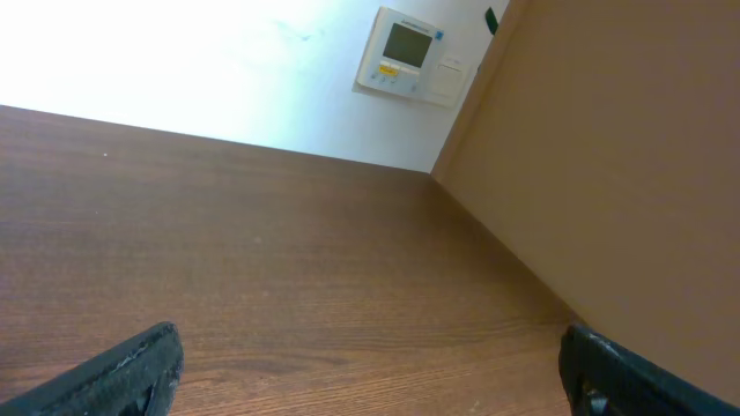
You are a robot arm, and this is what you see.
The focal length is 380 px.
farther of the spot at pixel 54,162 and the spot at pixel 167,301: The spot at pixel 54,162
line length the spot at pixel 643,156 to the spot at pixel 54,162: 696 mm
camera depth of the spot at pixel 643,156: 474 mm
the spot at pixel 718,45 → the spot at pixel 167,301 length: 629 mm
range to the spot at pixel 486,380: 350 mm
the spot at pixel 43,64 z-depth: 457 mm
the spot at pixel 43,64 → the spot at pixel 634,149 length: 753 mm
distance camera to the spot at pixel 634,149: 484 mm
